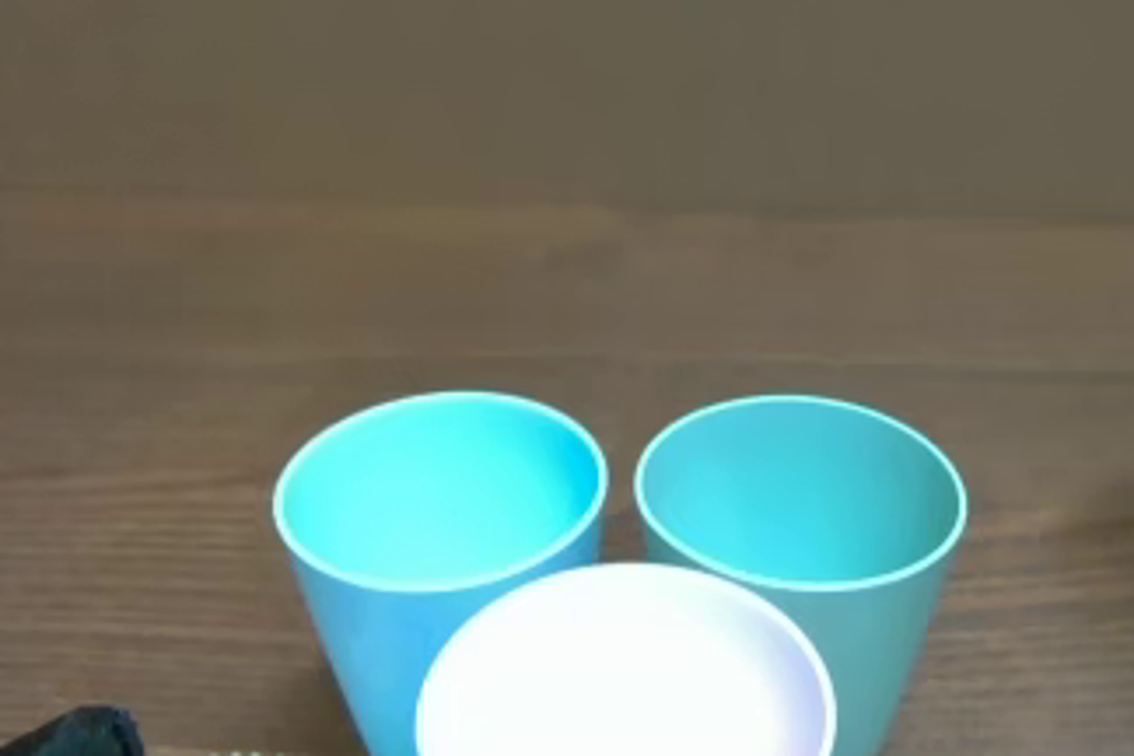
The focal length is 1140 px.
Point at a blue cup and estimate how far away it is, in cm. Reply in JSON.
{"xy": [442, 495], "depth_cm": 30.2}
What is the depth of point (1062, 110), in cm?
58.5
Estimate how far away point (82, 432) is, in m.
0.428
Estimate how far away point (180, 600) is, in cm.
35.1
